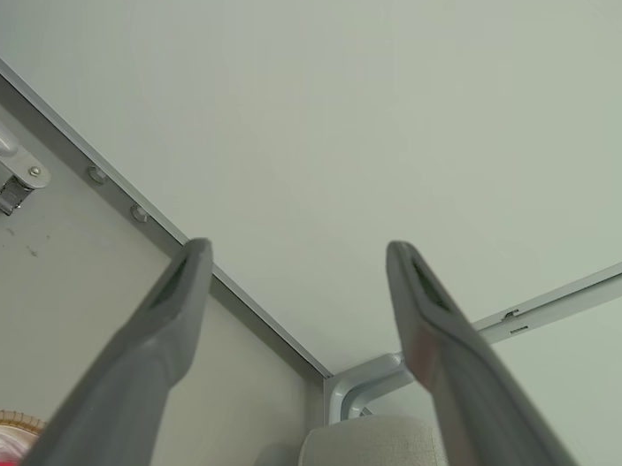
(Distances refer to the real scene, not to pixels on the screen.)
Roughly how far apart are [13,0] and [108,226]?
1.181ft

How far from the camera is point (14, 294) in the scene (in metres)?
0.533

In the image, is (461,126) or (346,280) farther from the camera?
(346,280)

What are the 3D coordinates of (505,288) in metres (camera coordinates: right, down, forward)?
(0.367, 0.105, 0.828)

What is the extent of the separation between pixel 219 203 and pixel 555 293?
25.57 inches

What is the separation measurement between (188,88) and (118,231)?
295 millimetres

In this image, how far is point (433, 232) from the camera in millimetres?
754

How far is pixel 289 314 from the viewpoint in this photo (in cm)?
87.6

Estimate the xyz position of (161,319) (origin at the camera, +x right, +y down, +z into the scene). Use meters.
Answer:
(-0.028, 0.016, 0.078)

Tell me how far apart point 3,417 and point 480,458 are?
15.88 inches

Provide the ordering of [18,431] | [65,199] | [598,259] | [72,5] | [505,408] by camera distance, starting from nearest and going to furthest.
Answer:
[505,408], [18,431], [72,5], [65,199], [598,259]

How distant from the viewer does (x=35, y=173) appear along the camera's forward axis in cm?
55.9

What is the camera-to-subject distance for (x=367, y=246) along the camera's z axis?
77.1 cm

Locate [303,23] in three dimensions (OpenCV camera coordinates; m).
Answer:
(-0.010, -0.275, 0.558)

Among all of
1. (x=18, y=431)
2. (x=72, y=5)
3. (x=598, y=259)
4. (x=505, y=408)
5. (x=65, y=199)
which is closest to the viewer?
(x=505, y=408)

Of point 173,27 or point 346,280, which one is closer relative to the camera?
point 173,27

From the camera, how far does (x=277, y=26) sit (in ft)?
1.836

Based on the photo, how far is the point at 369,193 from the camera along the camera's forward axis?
0.708 meters

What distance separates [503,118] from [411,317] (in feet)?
2.065

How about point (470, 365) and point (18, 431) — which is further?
point (18, 431)

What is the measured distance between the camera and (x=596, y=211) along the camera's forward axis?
0.723m

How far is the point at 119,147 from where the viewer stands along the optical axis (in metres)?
0.663

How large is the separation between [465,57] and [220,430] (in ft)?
2.278
